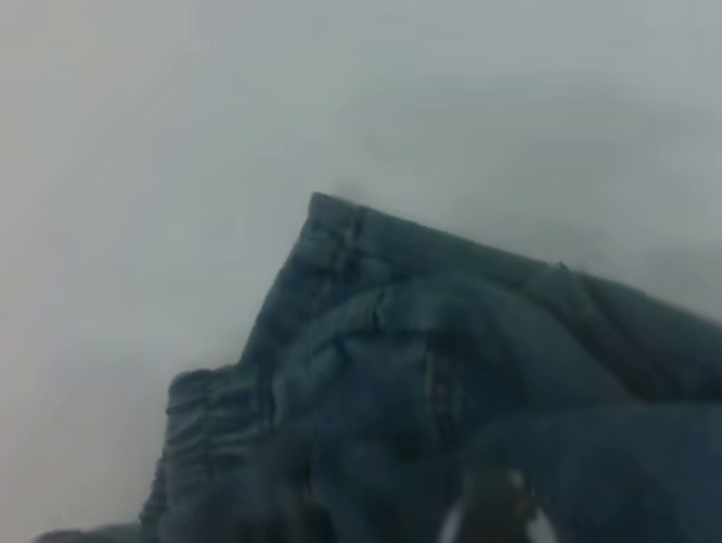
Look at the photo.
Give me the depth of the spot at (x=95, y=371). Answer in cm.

Approximately 46.7 cm.

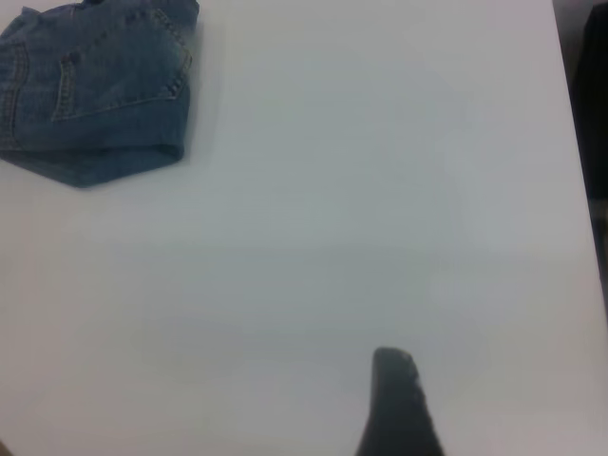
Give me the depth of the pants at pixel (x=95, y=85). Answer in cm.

Approximately 56.0 cm.

